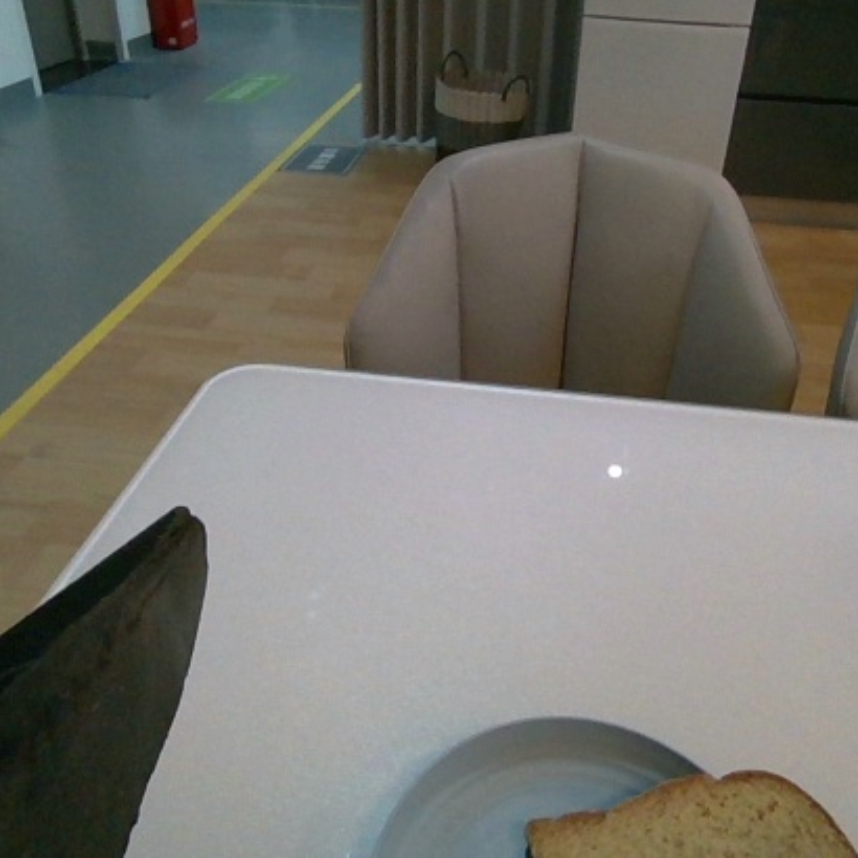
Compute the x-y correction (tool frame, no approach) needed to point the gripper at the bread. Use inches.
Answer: right by 4.8, down by 11.9
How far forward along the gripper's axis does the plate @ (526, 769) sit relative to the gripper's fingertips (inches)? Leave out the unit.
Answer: 7.7
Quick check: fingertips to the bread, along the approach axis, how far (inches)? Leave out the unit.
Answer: 5.9
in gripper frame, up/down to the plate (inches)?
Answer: down by 13.1
